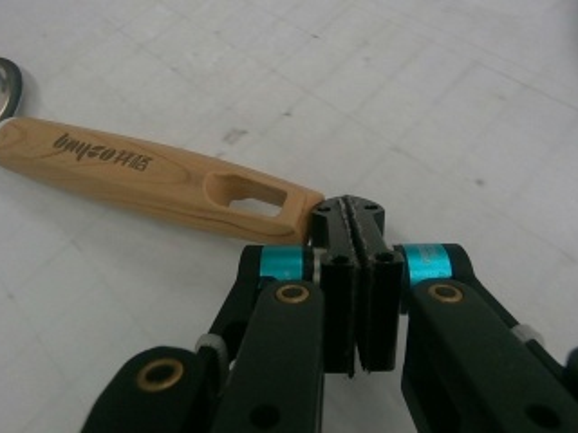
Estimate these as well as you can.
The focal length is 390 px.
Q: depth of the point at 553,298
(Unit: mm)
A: 100
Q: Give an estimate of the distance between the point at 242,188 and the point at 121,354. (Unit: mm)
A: 58
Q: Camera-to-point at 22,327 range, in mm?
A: 122
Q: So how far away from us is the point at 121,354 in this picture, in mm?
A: 113
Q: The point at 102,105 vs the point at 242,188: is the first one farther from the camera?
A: yes
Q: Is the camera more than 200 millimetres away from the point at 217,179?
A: no
